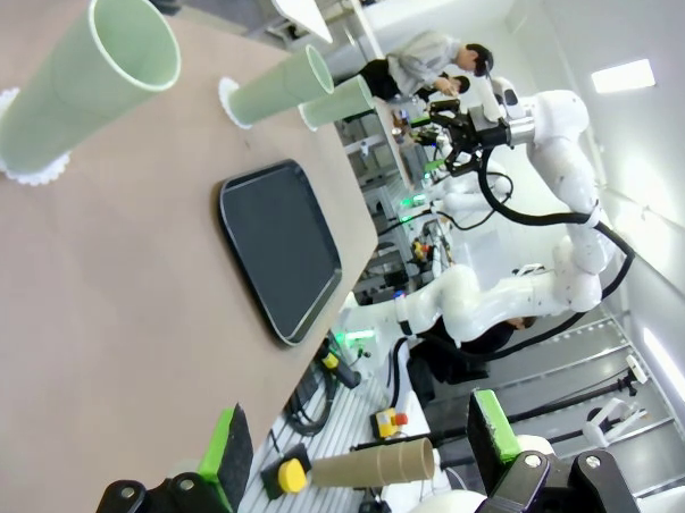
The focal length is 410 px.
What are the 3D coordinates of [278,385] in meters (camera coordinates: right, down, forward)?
(-0.087, 0.176, 0.544)

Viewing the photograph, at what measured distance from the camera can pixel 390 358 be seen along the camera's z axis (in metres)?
1.309

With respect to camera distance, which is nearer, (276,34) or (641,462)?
(641,462)

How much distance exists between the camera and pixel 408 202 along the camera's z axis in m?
2.855

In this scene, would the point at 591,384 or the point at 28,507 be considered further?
the point at 591,384

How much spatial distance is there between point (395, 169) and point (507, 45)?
3154 millimetres

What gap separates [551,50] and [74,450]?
4899 mm

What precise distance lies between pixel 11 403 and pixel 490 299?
0.975m

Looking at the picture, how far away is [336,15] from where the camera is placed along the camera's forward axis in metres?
3.653

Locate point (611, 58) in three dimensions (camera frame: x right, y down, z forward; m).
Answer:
(2.249, -1.651, 2.643)

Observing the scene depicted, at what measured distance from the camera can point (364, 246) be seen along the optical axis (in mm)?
1081

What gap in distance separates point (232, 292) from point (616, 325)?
15.156 feet

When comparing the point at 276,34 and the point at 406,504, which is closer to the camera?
the point at 406,504

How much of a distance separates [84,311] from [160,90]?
19.8 cm

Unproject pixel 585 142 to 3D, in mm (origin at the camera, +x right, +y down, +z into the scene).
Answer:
(2597, -1218, 3775)

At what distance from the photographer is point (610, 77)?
260.7 cm

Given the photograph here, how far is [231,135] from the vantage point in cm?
61.9

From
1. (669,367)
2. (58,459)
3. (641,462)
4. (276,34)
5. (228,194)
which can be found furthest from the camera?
(276,34)

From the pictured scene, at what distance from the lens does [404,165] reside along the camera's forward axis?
2406 millimetres

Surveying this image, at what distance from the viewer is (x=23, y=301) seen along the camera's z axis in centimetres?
24.9

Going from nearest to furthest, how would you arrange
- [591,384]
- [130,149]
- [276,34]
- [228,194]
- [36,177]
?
[36,177] < [130,149] < [228,194] < [591,384] < [276,34]

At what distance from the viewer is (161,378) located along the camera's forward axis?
36.3 cm

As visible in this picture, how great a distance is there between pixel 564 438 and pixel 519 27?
15.744ft
